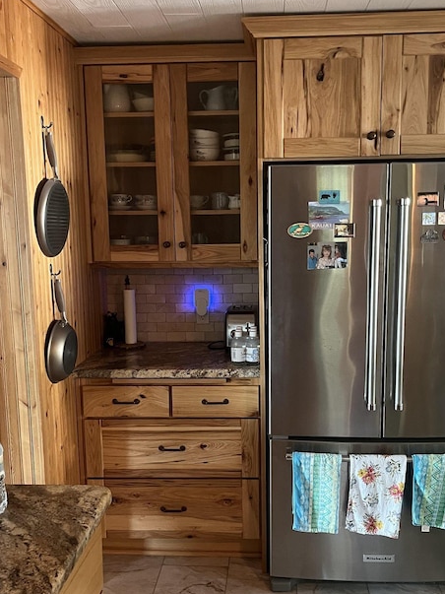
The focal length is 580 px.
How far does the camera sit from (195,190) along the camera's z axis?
2.86 m

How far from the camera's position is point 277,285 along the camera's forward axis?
7.75 feet

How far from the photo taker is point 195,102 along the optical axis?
9.23 ft

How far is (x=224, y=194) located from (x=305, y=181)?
63 cm

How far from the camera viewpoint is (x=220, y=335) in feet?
10.4

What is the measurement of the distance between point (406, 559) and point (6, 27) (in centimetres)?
258

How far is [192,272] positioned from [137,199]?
0.50m

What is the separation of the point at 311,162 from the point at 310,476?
4.41 feet

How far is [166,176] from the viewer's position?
2.82 metres

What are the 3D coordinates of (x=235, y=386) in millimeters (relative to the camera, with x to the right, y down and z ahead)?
(61, 405, 2619)

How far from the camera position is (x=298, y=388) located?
2.40 m

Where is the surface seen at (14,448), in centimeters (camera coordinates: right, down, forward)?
(-80, 59, 228)

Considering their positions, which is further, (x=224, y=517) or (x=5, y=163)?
(x=224, y=517)

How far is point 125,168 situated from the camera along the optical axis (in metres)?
2.88

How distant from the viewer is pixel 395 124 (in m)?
2.41

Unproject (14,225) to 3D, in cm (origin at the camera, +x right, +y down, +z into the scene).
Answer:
(-77, -26, 221)

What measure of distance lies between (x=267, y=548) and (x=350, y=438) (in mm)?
642

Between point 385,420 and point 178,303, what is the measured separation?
1308 mm

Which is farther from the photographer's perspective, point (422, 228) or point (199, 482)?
point (199, 482)

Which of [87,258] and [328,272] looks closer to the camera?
[328,272]

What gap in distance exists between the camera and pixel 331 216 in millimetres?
2300
